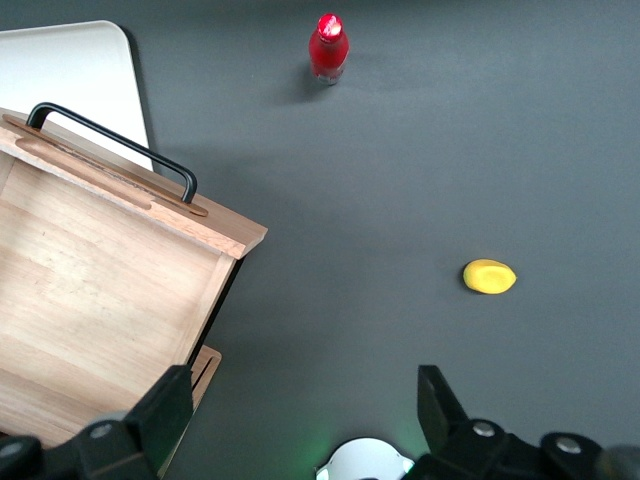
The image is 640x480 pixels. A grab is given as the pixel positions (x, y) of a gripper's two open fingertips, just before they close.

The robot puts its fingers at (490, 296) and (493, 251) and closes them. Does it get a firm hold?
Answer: Yes

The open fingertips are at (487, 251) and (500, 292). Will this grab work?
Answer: Yes

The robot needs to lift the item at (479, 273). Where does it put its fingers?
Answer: [[485, 297], [496, 252]]

